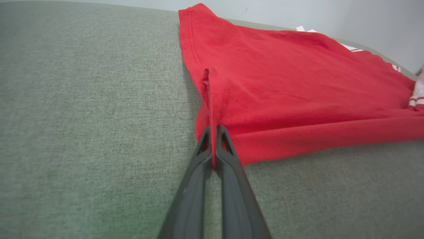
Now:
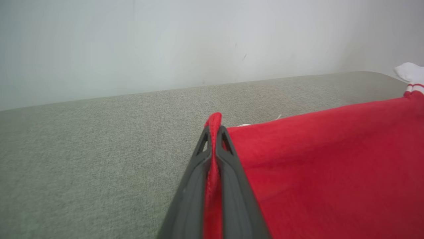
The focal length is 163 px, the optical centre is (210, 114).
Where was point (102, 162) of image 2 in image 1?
[131, 19]
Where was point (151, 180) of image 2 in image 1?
[158, 27]
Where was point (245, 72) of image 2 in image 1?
[245, 18]
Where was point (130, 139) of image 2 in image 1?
[148, 15]
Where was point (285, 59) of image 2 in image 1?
[281, 12]
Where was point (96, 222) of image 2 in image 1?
[128, 31]
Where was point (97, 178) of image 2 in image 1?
[129, 22]
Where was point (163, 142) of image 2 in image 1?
[167, 19]
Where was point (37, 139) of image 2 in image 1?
[91, 8]
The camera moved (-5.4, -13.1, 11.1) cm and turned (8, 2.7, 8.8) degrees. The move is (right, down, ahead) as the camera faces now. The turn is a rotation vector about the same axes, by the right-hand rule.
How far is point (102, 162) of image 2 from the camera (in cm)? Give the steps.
Same point in image 1: (131, 19)
Lens distortion: small
With the camera's turn undone = (131, 19) rotated by (-8, -2.7, -8.8) degrees = (115, 58)
Parallax in y = 58 − 162 = -104 px
Pixels from centre = 58 − 114 = -56 px
Depth = (focal length × move down − pixels from centre × move ahead) / parallax = (163 × (-13.1) − (-56) × 11.1) / (-104) = (-2135.3 − (-621.6)) / (-104) = -1513.7 / (-104) = 14.6 cm
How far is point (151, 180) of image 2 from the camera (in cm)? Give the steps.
Same point in image 1: (158, 27)
Lens distortion: small
With the camera's turn undone = (158, 27) rotated by (-8, -2.7, -8.8) degrees = (142, 62)
Parallax in y = 62 − 180 = -118 px
Pixels from centre = 62 − 114 = -52 px
Depth = (focal length × move down − pixels from centre × move ahead) / parallax = (163 × (-13.1) − (-52) × 11.1) / (-118) = (-2135.3 − (-577.2)) / (-118) = -1558.1 / (-118) = 13.2 cm
